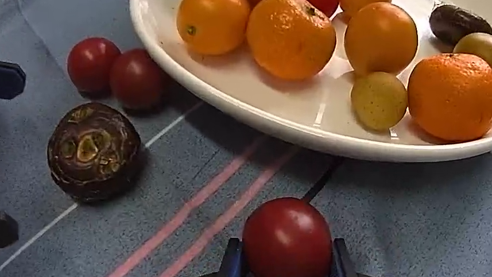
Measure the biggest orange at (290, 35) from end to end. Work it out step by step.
Physical size ≈ 3.7 cm
Edge pixels: (264, 69), (313, 6)
Apparent size = sqrt((313 - 264)^2 + (69 - 6)^2) = 80 px
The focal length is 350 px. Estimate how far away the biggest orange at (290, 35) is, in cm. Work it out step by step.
Distance = focal length * physical size / apparent size = 350 * 3.7 / 80 = 16.2 cm
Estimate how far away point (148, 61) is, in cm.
15.1
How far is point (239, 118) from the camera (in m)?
0.12
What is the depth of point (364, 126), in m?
0.16
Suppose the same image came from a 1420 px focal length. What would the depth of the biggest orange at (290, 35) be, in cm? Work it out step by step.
Distance = focal length * physical size / apparent size = 1420 * 3.7 / 80 = 65.7 cm
